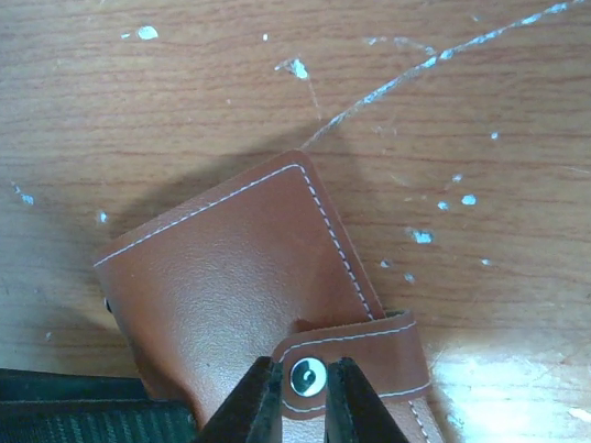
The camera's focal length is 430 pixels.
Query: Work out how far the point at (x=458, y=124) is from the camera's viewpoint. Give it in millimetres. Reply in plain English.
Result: Judging by eye, the point at (x=458, y=124) is 110 millimetres from the camera.
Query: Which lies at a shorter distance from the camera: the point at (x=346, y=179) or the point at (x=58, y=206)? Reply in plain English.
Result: Of the point at (x=346, y=179) and the point at (x=58, y=206), the shallower in depth is the point at (x=346, y=179).
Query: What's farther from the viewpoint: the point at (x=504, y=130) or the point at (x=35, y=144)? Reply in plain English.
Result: Seen from the camera, of the point at (x=504, y=130) and the point at (x=35, y=144) the further one is the point at (x=35, y=144).
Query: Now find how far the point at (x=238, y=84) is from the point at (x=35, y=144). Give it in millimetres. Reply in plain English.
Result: The Euclidean distance from the point at (x=35, y=144) to the point at (x=238, y=84) measures 77 millimetres.
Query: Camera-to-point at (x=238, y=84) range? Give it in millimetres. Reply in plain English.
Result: From where the picture was taken, the point at (x=238, y=84) is about 125 millimetres away.
